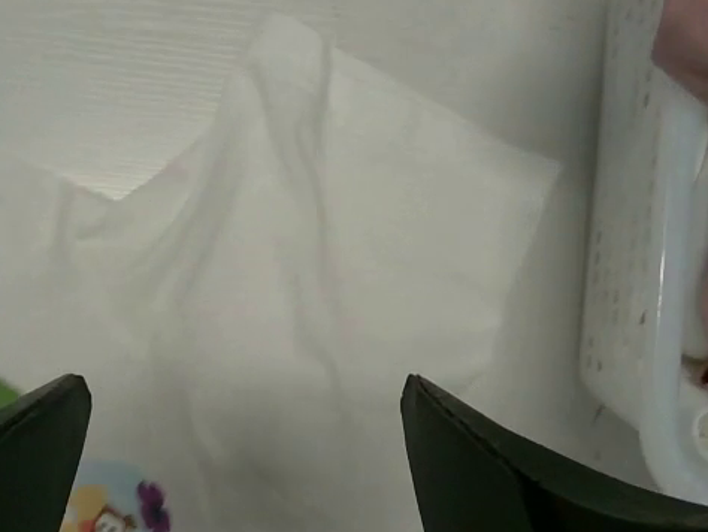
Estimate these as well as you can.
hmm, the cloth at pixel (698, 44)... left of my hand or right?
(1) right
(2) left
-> 1
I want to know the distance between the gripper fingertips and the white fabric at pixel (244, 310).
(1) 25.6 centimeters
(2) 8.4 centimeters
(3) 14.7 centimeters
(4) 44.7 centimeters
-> 3
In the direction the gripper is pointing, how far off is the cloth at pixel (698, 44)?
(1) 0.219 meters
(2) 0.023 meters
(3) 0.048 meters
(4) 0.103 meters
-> 4
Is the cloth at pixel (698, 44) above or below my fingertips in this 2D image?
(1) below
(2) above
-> 2
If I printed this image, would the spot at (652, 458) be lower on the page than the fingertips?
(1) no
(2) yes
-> 2
